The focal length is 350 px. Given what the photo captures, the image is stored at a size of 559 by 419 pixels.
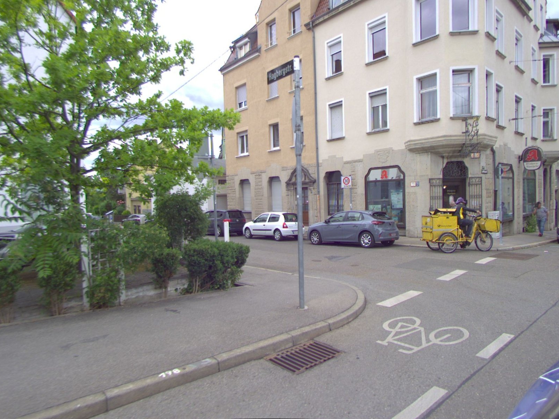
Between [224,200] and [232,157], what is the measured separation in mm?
5326

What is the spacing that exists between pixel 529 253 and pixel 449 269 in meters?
4.64

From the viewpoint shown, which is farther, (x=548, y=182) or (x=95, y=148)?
(x=548, y=182)

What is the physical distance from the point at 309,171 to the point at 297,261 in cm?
1047

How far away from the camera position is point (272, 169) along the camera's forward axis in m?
22.7

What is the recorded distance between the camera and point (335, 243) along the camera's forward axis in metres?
15.1

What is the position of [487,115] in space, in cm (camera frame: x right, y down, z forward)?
(838, -365, 1414)

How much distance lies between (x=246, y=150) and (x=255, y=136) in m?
1.65

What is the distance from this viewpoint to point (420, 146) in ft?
49.4

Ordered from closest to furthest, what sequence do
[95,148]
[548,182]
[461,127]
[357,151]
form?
1. [95,148]
2. [461,127]
3. [357,151]
4. [548,182]

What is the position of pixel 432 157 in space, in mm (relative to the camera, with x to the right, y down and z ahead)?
(6544, -2127, 15025)

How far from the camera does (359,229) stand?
44.1 ft

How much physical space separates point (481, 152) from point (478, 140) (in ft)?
1.38

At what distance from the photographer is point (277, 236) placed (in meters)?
17.2

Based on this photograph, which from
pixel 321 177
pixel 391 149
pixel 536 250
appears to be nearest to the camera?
pixel 536 250

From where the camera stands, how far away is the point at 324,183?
1956 centimetres

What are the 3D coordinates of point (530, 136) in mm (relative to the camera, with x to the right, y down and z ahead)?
(14150, -3962, 19837)

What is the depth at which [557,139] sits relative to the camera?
859 inches

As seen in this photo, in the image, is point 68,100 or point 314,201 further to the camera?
point 314,201

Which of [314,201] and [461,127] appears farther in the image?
[314,201]

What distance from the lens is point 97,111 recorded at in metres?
6.32

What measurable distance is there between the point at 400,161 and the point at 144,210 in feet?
39.2

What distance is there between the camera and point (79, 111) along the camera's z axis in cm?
634
